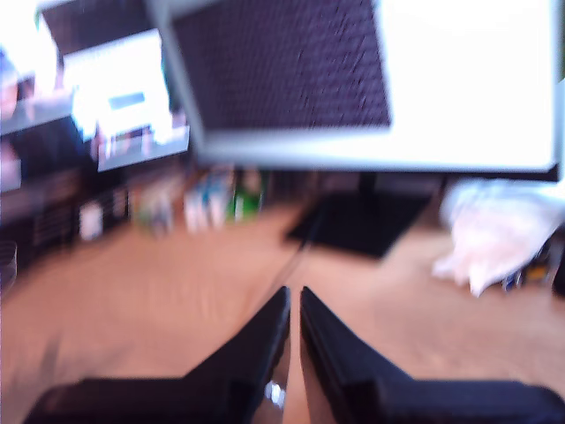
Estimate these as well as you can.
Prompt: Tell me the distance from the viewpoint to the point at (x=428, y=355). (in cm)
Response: 38.4 cm

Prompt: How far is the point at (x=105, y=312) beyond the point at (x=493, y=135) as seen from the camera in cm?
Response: 25.3 cm

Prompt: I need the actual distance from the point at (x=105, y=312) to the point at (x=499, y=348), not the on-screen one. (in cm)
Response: 55.3 cm

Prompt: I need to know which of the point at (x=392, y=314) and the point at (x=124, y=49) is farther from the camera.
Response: the point at (x=124, y=49)

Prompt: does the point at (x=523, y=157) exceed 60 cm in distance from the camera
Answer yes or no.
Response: no

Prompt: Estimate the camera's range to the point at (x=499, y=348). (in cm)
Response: 36.7 cm

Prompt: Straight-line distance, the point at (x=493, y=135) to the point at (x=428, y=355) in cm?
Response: 21.9 cm

